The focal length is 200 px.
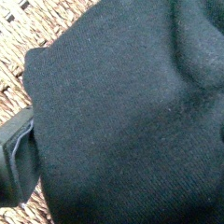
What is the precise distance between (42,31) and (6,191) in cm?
8.8

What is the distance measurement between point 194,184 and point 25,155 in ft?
0.201

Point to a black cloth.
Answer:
(139, 84)

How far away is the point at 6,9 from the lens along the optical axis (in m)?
0.117

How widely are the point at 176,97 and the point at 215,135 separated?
0.018 meters

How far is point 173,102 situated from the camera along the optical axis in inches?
2.69

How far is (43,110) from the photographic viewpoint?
0.078 metres

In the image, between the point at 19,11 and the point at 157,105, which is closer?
the point at 157,105

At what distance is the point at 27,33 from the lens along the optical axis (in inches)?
4.68

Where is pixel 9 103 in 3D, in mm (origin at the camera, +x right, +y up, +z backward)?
(-59, 5, -122)

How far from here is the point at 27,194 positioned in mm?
79

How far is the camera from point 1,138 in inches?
2.80

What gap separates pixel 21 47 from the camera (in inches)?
4.71

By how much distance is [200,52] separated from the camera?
69 mm

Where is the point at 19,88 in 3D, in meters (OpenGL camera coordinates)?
(-0.054, 0.013, -0.122)

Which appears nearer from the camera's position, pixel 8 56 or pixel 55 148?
pixel 55 148
